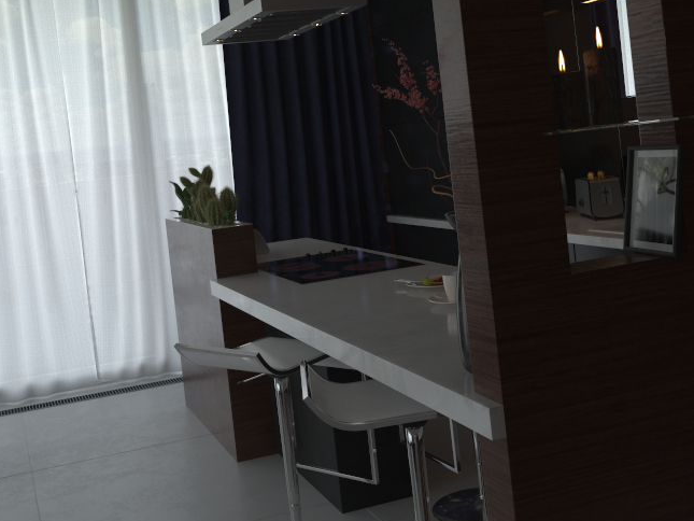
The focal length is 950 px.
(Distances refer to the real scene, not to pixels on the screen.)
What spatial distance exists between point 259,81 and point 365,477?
3.09 meters

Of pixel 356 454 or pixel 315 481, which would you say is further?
pixel 315 481

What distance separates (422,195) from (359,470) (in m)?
2.41

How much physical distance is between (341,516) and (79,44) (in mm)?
3234

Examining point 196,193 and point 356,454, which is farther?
point 196,193

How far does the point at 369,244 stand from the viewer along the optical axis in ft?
19.8

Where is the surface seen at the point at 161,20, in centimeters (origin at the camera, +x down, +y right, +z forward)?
(-141, -110, 548)

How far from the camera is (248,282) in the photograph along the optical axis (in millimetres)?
3713

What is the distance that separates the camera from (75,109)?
5311 millimetres

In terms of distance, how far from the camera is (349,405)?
238cm

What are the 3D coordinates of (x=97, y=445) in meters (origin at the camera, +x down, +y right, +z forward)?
(0.84, -1.15, 4.43)

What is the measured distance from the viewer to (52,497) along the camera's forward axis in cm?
381

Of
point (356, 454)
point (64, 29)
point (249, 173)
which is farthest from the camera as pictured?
point (249, 173)

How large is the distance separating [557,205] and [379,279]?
1.66 meters

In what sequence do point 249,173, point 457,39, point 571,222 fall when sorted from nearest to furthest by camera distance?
1. point 457,39
2. point 571,222
3. point 249,173

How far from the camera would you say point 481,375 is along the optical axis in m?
1.88

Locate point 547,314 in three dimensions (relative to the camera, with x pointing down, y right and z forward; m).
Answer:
(0.10, 0.38, 1.84)

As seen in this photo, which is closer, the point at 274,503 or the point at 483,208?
the point at 483,208

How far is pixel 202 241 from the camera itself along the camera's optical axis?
407cm

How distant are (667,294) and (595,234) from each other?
217 cm

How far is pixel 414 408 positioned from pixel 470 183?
69 cm

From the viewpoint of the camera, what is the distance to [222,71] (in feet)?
18.5

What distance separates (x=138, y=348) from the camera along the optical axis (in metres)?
5.59
